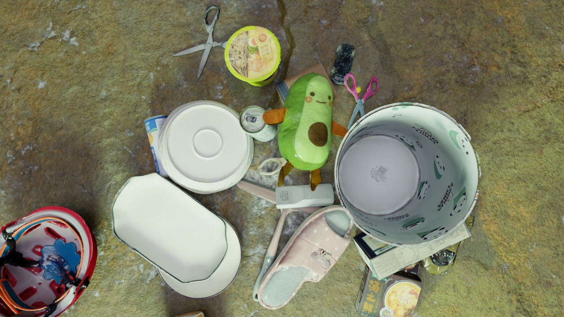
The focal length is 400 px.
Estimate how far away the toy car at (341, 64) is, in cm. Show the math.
Edges: (347, 43), (338, 84)
True span parallel to the image plane ~ 9.2 cm
Span in the image = sqrt((347 - 338)**2 + (84 - 43)**2) = 42 px
Depth = focal length * true span / span in the image = 400 * 9.2 / 42 = 87.6 cm
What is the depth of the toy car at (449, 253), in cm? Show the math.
Edges: (421, 265), (474, 214)
True span parallel to the image plane ~ 15.6 cm
Span in the image = sqrt((474 - 421)**2 + (265 - 214)**2) = 74 px
Depth = focal length * true span / span in the image = 400 * 15.6 / 74 = 84.3 cm
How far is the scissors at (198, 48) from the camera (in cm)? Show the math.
Edges: (214, 5), (177, 56)
True span parallel to the image plane ~ 14.4 cm
Span in the image = sqrt((214 - 177)**2 + (56 - 5)**2) = 63 px
Depth = focal length * true span / span in the image = 400 * 14.4 / 63 = 91.4 cm
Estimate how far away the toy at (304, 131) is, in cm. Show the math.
Edges: (312, 72), (312, 190)
True span parallel to the image plane ~ 23.7 cm
Span in the image = 190 - 72 = 118 px
Depth = focal length * true span / span in the image = 400 * 23.7 / 118 = 80.3 cm
